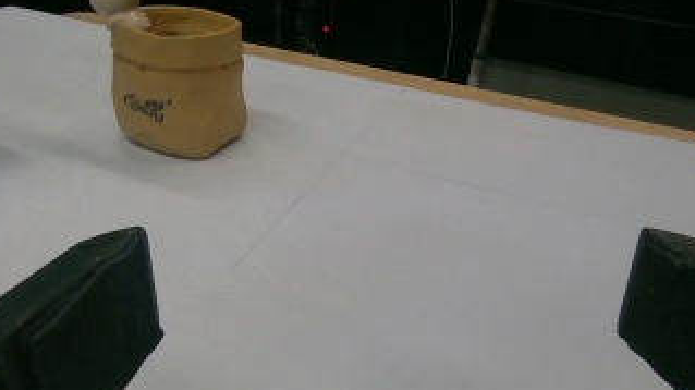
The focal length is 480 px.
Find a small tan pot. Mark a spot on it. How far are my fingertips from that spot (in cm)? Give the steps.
Where the fingertips would meet: pixel (384, 258), depth ~ 11.2 cm
Small tan pot: pixel (177, 83), depth ~ 27.4 cm
Forward = object depth - fingertip depth = 27.4 - 11.2 = 16.2 cm
Right of the fingertips ~ -10.7 cm
Down from the fingertips ~ -9.2 cm
Total distance = sqrt(forward**2 + right**2 + down**2) = sqrt(16.2**2 + (-10.7)**2 + (-9.2)**2) = 21.5 cm
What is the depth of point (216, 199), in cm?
26.9
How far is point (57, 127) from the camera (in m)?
0.330
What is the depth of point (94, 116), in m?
0.349
